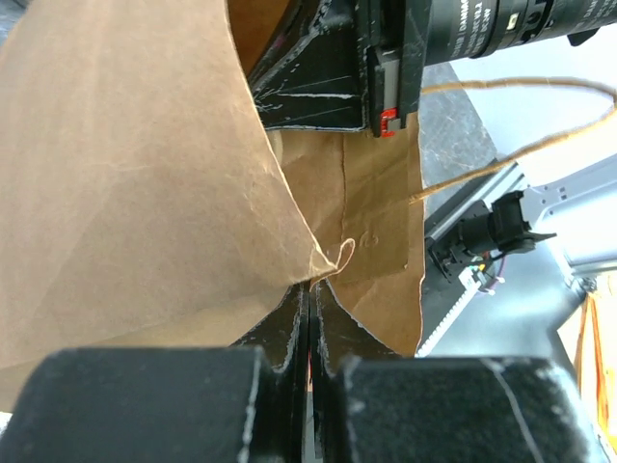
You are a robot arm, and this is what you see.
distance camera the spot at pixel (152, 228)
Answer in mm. 120 millimetres
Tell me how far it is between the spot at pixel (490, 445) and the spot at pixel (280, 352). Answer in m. 0.050 metres
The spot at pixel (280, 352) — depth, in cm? 7.4 centimetres
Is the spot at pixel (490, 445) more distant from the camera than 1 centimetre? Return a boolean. True
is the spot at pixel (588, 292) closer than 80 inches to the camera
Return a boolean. True
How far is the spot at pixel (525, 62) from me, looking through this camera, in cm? 74.2 centimetres
